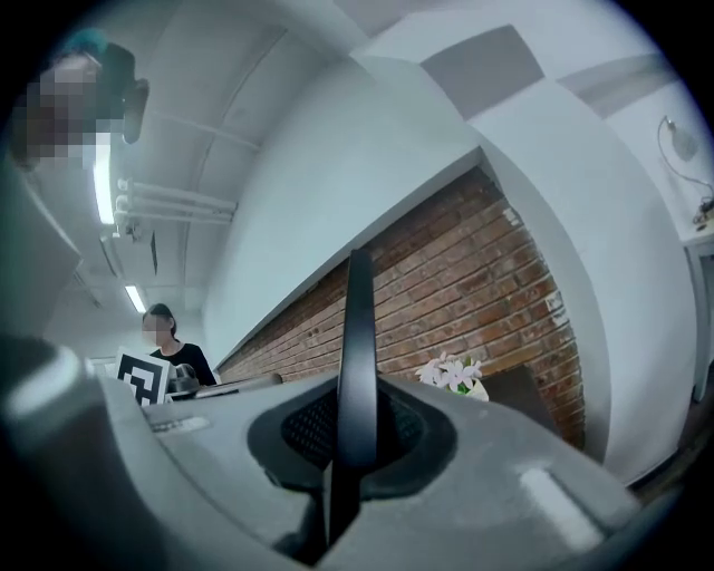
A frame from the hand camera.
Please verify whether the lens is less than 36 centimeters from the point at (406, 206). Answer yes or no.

no

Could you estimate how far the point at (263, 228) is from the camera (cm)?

Close to 109.1 centimeters.

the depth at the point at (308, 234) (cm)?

About 78.8 centimeters from the camera.

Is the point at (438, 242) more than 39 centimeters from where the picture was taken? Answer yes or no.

yes

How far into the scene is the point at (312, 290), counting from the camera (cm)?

Close to 96.7 centimeters.

